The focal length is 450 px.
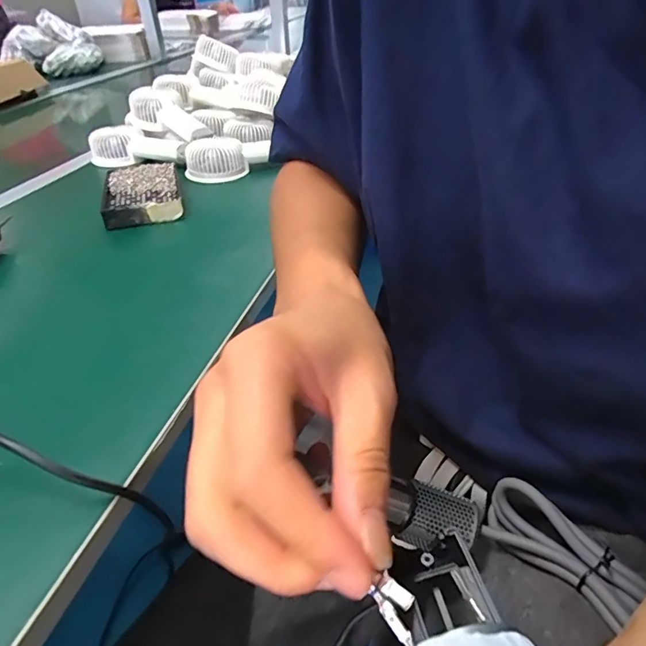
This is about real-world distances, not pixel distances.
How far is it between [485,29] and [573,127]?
0.205ft

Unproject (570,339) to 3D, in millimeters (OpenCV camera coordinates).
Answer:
(129, 9, 233)

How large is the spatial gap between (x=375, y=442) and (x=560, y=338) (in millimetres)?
138

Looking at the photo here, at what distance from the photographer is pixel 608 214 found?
19.3cm

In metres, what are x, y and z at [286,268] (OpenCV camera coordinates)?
(-0.023, -0.034, 0.281)

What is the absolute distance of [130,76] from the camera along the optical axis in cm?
134.7

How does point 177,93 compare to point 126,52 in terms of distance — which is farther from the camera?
point 126,52

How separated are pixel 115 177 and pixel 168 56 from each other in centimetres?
118.4

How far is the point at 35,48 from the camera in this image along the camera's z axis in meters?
1.25

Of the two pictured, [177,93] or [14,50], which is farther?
[14,50]

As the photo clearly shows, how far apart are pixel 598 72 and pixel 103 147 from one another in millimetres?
676

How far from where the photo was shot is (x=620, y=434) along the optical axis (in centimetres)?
24.5

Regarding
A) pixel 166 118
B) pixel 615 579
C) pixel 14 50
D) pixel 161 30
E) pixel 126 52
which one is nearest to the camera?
pixel 615 579

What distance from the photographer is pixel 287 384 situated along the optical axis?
150 millimetres

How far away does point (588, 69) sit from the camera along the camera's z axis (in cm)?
18.1

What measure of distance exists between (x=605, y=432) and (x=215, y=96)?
0.78 metres

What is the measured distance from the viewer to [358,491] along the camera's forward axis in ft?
0.47

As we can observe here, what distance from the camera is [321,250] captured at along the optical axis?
0.844ft

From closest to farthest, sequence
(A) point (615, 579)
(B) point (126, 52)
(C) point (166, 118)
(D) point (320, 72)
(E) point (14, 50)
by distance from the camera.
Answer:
(A) point (615, 579), (D) point (320, 72), (C) point (166, 118), (E) point (14, 50), (B) point (126, 52)

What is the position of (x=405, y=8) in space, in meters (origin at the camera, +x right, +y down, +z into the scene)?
(0.041, -0.157, 0.224)

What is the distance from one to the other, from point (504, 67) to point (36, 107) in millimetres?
1231

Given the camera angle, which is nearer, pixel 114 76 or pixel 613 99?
pixel 613 99

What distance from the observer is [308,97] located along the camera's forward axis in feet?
1.03
